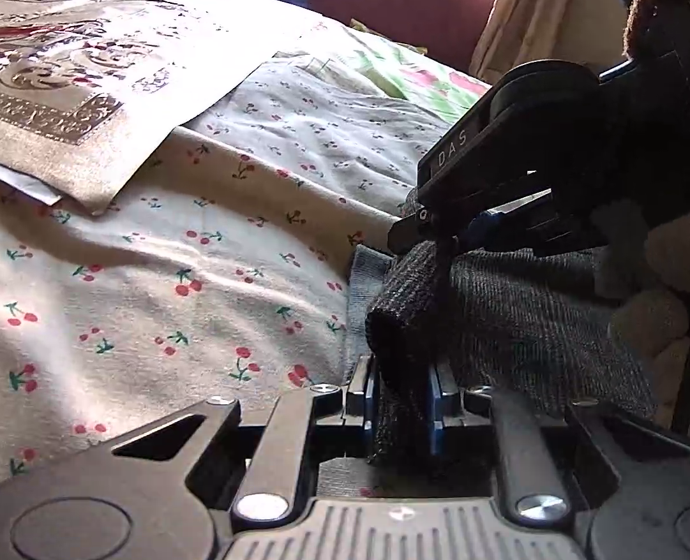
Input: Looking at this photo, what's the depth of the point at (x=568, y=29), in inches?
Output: About 72.6 in.
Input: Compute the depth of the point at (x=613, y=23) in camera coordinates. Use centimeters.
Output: 177.9 cm.
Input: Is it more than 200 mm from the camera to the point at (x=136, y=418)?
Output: No
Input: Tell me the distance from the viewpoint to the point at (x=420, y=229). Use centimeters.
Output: It's 21.7 cm away.
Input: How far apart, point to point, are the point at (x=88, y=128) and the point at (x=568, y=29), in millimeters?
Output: Approximately 2268 mm.
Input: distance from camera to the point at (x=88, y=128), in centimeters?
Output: 24.7 cm.
